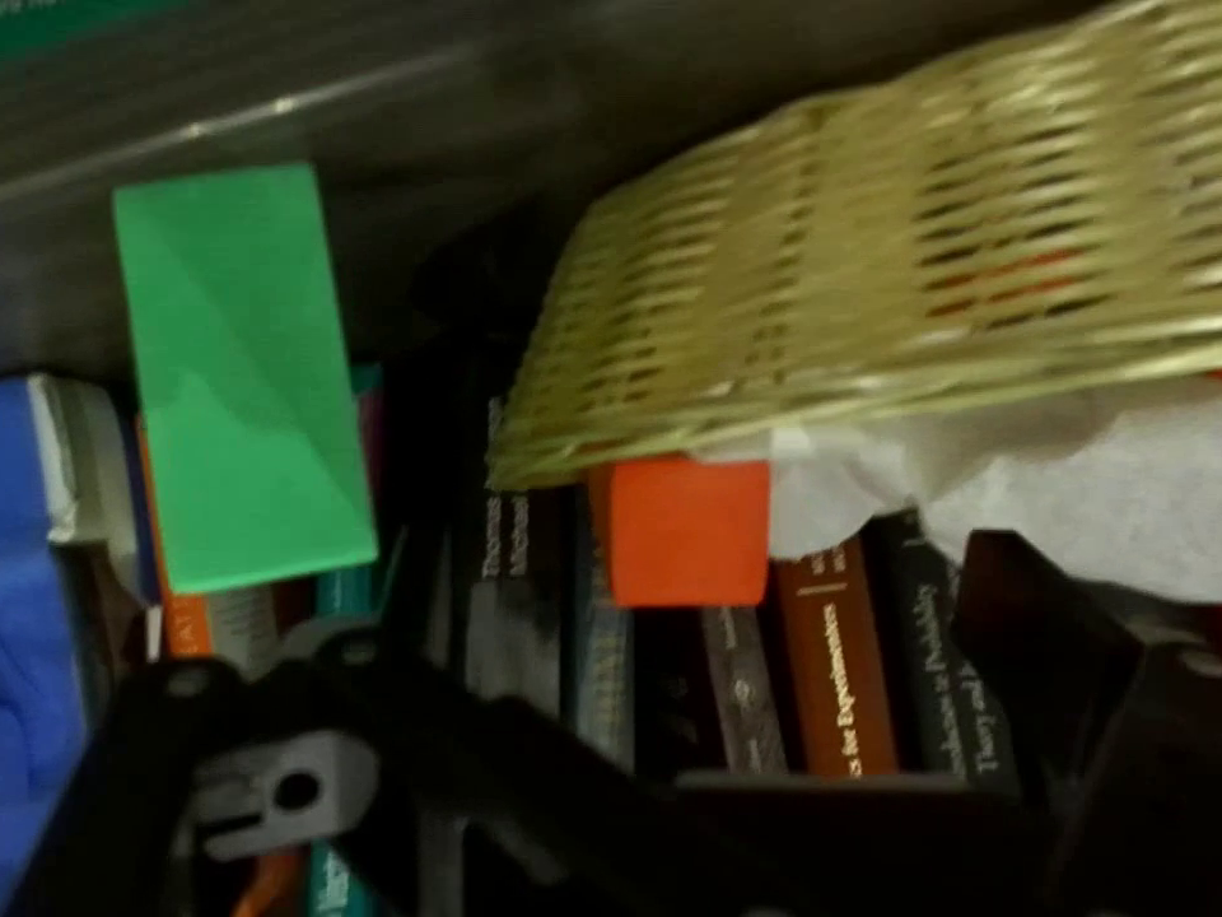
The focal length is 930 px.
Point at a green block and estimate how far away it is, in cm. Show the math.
Location: (241, 382)
Opposite edges: (212, 174), (276, 581)
Span in the image = √((276 − 212)² + (581 − 174)²) = 412 px
Actual span ≈ 7.5 cm
Distance from the camera = focal length × actual span ÷ span in the image = 930 × 7.5 ÷ 412 = 16.9 cm
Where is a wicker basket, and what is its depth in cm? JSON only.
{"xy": [905, 243], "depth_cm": 16.1}
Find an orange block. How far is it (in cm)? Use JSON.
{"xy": [689, 534], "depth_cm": 21.1}
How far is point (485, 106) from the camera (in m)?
0.17
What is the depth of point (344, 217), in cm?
20.7
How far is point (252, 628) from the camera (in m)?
0.33
